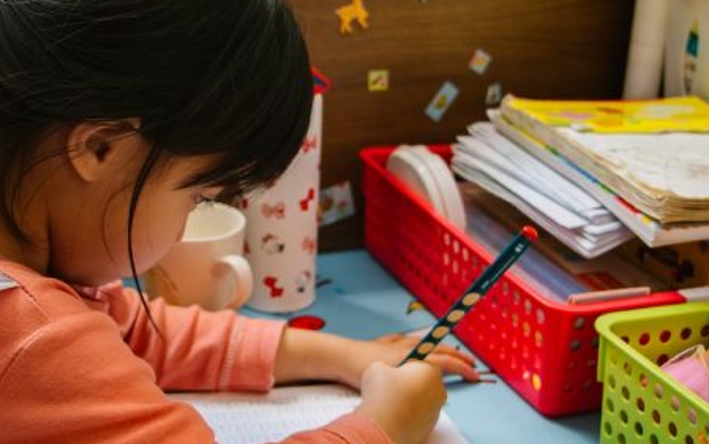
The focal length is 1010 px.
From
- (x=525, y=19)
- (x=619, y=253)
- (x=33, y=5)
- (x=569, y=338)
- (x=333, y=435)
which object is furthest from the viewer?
(x=525, y=19)

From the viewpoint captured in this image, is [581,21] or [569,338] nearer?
[569,338]

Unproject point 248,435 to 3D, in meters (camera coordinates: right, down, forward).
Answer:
(-0.08, 0.16, 0.75)

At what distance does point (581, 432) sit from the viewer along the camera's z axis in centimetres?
84

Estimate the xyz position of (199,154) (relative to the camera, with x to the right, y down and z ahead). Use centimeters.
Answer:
(-9, -4, 59)

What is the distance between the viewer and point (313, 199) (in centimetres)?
103

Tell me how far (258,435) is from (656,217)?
14.4 inches

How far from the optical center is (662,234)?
2.70ft

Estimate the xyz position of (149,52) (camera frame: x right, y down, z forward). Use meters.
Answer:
(-0.11, -0.09, 0.55)

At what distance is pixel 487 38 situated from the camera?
1.19 metres

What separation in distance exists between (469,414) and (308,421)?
0.50 ft

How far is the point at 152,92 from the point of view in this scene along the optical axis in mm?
554

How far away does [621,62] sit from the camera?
127 cm

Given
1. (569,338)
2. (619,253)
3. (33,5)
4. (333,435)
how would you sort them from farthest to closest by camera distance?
(619,253)
(569,338)
(333,435)
(33,5)

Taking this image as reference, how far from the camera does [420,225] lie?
1.05 metres

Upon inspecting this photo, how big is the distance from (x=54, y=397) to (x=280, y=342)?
0.32 meters

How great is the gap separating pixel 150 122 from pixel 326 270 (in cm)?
59

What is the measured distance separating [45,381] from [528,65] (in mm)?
829

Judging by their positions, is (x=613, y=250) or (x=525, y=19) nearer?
(x=613, y=250)

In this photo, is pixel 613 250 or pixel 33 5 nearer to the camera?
pixel 33 5

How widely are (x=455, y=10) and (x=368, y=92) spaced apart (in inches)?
5.3

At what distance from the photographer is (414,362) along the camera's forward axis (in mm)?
773

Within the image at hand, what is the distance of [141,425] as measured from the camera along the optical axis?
21.9 inches
